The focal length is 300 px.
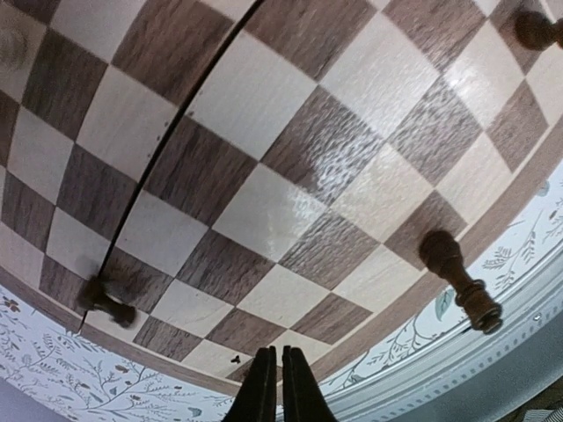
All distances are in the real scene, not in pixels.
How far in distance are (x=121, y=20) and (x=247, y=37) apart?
1.55 inches

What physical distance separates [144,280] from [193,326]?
0.035m

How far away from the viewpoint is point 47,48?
0.228ft

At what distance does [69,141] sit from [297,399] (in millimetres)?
107

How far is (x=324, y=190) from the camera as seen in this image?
0.102 metres

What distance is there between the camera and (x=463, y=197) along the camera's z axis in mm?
107

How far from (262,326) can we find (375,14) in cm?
13.4

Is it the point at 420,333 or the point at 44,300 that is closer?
the point at 44,300

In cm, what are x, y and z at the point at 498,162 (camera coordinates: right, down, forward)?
(9.0, -1.8, 10.0)

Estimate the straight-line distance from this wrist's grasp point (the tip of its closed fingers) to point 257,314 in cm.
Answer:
3.8

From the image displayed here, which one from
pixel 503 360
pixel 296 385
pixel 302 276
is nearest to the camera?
pixel 296 385

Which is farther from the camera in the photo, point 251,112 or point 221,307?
point 221,307

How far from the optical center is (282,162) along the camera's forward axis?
0.314ft

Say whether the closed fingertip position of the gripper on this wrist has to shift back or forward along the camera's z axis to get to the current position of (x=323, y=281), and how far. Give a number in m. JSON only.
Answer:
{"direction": "forward", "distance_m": 0.029}

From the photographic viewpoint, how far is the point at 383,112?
89 millimetres

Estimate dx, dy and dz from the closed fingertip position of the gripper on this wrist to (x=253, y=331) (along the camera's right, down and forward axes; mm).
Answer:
(-12, 9, 43)

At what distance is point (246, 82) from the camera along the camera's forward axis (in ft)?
0.271

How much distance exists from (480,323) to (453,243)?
0.124 ft

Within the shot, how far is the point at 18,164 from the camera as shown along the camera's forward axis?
0.088 meters

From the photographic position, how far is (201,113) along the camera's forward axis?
3.40 inches

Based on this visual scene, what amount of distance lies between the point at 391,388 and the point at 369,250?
0.201 m

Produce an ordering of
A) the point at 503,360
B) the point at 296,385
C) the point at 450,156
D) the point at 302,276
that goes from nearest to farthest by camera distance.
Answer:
1. the point at 296,385
2. the point at 450,156
3. the point at 302,276
4. the point at 503,360

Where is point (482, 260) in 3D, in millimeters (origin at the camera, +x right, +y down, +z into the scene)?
(130, 35, 160)

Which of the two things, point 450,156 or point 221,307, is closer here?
point 450,156

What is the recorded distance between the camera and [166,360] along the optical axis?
148 mm

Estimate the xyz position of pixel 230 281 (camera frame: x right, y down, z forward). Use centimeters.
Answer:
(-2.0, 3.1, 11.9)

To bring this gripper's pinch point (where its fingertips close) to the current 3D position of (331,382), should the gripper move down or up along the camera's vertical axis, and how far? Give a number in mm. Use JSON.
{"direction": "down", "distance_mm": 92}
